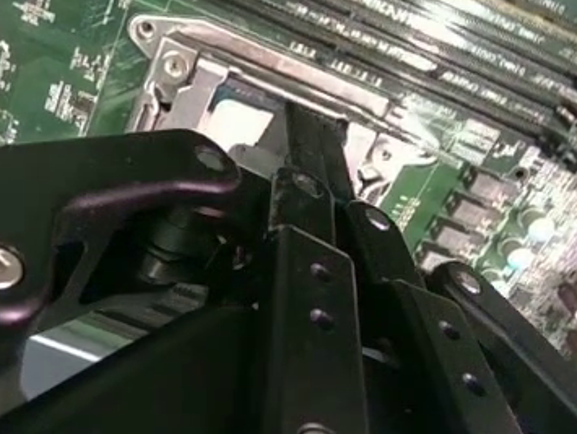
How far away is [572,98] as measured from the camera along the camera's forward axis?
194 millimetres

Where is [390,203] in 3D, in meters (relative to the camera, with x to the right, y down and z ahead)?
(0.034, -0.005, 0.218)

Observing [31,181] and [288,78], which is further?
[288,78]

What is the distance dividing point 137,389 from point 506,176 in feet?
0.557

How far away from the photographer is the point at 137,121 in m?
0.197

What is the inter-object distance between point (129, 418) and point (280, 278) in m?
0.030

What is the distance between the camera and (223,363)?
0.264 ft

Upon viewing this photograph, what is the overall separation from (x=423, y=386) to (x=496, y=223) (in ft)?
0.473

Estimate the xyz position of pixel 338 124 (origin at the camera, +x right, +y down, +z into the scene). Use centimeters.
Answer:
(1.5, -2.9, 19.9)

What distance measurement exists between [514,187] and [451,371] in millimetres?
140

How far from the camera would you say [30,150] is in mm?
90

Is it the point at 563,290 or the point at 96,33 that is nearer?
the point at 96,33

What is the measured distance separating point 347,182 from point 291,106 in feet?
0.090

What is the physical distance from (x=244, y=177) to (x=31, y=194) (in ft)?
0.152

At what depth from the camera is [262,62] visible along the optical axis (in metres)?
0.191

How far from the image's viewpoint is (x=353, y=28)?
186 millimetres

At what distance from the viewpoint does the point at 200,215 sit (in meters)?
0.108

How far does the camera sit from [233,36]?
188 millimetres

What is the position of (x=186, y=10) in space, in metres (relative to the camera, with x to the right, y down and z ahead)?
(-0.030, -0.061, 0.185)

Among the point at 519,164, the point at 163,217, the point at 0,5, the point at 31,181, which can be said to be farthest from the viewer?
the point at 519,164

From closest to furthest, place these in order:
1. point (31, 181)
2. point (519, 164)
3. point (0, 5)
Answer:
point (31, 181)
point (0, 5)
point (519, 164)

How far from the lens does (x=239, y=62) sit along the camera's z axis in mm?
190
